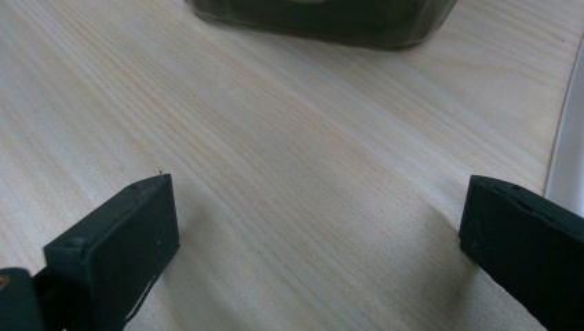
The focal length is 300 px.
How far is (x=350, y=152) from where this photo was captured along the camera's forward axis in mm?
113

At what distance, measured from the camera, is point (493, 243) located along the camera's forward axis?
7.4 centimetres

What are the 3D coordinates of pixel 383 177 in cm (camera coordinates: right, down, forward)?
(3.3, 0.4, 10.9)

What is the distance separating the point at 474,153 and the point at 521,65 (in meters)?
0.056

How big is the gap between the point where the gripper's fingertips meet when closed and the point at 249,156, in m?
0.026

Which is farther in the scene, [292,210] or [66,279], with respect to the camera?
[292,210]

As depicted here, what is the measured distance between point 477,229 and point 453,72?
0.082 metres

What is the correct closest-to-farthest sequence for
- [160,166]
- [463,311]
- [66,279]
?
1. [66,279]
2. [463,311]
3. [160,166]

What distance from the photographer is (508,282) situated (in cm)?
7.0

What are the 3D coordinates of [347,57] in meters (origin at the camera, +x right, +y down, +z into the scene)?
(0.026, -0.049, 0.136)

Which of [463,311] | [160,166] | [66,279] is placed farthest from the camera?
[160,166]

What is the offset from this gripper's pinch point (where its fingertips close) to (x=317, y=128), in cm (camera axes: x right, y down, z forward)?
(0.1, -2.1, 0.6)

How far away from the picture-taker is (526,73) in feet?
0.429

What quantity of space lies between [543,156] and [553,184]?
11 mm

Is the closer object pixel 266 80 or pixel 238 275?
pixel 238 275

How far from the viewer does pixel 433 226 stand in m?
0.100

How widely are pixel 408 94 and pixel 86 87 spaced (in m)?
0.138

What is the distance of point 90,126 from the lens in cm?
11.9

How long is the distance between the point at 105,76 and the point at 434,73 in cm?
14.5

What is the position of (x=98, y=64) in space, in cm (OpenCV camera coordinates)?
(-8.8, -4.6, 13.5)

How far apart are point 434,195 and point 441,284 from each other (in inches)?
1.18

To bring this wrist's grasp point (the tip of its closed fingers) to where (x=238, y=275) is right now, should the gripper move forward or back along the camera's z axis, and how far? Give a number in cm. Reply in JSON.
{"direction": "back", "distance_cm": 1.9}

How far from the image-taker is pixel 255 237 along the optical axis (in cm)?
9.9

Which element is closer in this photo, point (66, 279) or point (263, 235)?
point (66, 279)

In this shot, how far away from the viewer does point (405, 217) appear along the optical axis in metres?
0.102

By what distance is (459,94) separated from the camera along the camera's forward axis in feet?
0.412

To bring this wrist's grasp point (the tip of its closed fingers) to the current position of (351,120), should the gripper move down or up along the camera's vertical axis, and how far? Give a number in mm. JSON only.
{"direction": "up", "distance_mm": 24}
